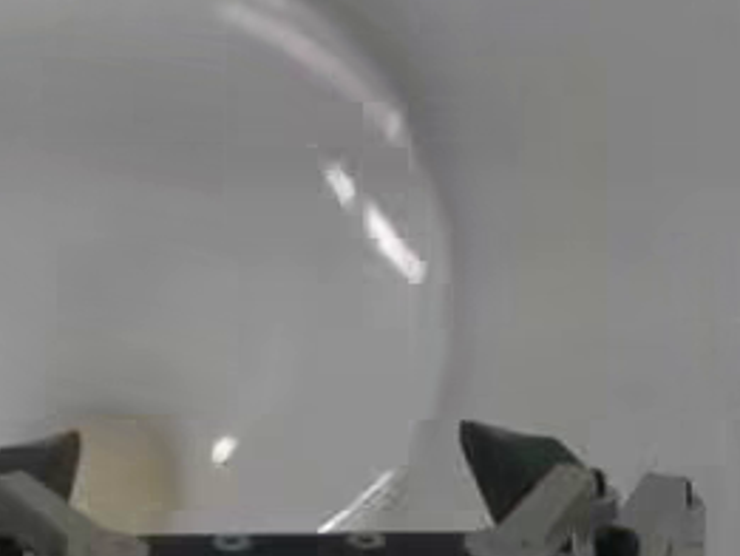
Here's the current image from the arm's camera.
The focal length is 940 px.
Distance of the point at (344,211) from camera < 90 cm?
Yes.
what is distance between the point at (12,392) and the point at (480,205)
In centimeters, please.
24.1
I want to know how far the point at (94,384) is from the camera. In centimeters, please.
41.3
